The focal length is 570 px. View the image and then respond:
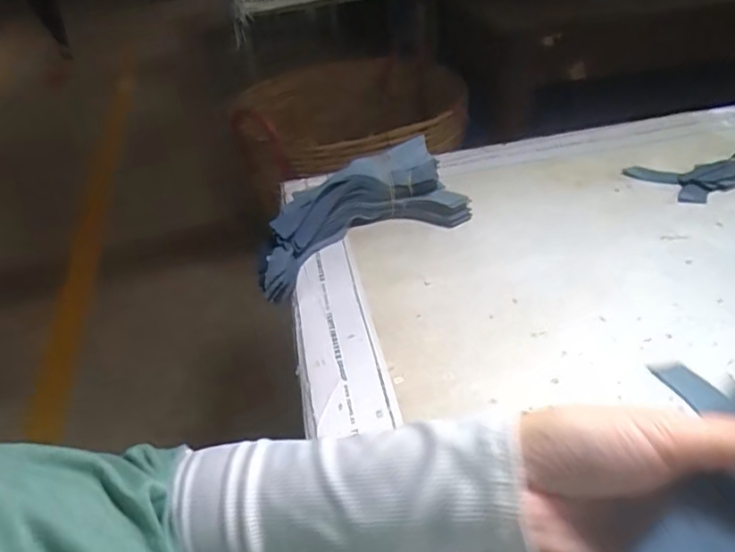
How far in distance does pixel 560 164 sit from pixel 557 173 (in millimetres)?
27

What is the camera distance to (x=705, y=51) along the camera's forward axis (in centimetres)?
183.2

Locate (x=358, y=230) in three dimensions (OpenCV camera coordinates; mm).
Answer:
(-10, -51, 651)

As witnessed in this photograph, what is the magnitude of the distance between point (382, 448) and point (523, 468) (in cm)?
6.7

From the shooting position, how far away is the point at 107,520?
0.880 ft

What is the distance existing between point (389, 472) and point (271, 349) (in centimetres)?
192.8

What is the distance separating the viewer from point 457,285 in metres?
0.566

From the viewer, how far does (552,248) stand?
589mm

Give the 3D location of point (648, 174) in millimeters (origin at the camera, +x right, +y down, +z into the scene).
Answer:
(333, -120, 686)

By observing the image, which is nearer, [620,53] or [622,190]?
[622,190]

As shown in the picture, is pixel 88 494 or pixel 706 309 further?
pixel 706 309

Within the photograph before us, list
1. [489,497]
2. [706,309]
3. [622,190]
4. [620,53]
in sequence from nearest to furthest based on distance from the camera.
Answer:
[489,497]
[706,309]
[622,190]
[620,53]

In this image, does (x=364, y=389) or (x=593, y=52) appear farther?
(x=593, y=52)

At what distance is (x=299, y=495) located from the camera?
268 mm

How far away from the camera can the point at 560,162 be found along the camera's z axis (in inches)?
29.22

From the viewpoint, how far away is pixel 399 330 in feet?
1.692

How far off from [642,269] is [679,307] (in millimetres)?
58

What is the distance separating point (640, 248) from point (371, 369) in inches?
12.18

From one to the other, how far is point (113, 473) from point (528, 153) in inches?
25.81

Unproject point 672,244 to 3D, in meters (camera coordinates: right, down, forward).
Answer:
(0.306, -0.032, 0.582)

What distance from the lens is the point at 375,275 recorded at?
58.4 centimetres

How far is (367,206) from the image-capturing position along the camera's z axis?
0.643m

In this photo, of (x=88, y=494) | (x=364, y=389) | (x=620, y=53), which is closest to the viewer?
(x=88, y=494)
